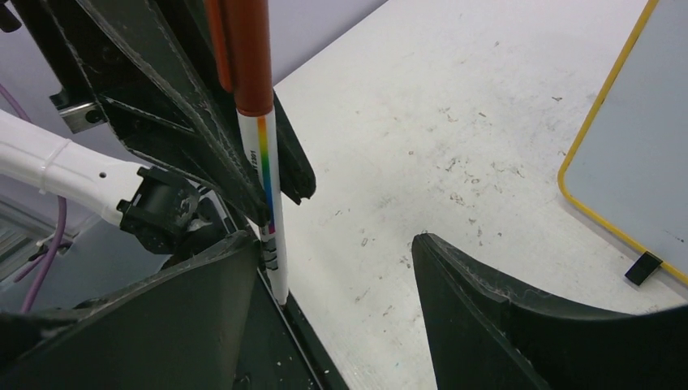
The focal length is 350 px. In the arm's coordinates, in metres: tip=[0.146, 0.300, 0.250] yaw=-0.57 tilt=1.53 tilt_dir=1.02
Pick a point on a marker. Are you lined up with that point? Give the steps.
Marker: pixel (237, 16)
Where the gripper would land, going straight down: (334, 237)
Error right in the picture ≈ 0.014 m, ignoring height (the point only appears left of the landing spot because of the viewpoint)
Error up in the picture ≈ 0.003 m
Picture right, in the arm's axes = (cos(yaw), sin(yaw)) = (cos(-0.57), sin(-0.57)) = (0.842, -0.540)
Picture up, in the arm's axes = (-sin(yaw), cos(yaw)) = (0.540, 0.842)
Move = error right × picture right + error up × picture up = 0.014 × (0.842, -0.540) + 0.003 × (0.540, 0.842) = (0.013, -0.005) m
New position = tip + move = (0.146, 0.300) + (0.013, -0.005) = (0.159, 0.295) m
Length of the move = √(0.013² + (-0.005)²) = 0.014 m
Lined up (within 0.02 m)? 0.014 < 0.02, so yes
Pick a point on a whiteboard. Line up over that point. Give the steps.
Whiteboard: pixel (622, 174)
Where the gripper would land, going straight down: (334, 237)
Error right in the picture ≈ 0.193 m
Error up in the picture ≈ 0.121 m
Picture right, in the arm's axes = (cos(yaw), sin(yaw)) = (cos(-0.57), sin(-0.57)) = (0.842, -0.540)
Picture up, in the arm's axes = (-sin(yaw), cos(yaw)) = (0.540, 0.842)
Move = error right × picture right + error up × picture up = 0.193 × (0.842, -0.540) + 0.121 × (0.540, 0.842) = (0.228, -0.002) m
New position = tip + move = (0.146, 0.300) + (0.228, -0.002) = (0.374, 0.298) m
Length of the move = √(0.228² + (-0.002)²) = 0.228 m
Lined up already (within 0.02 m)? 0.228 ≥ 0.02, so no
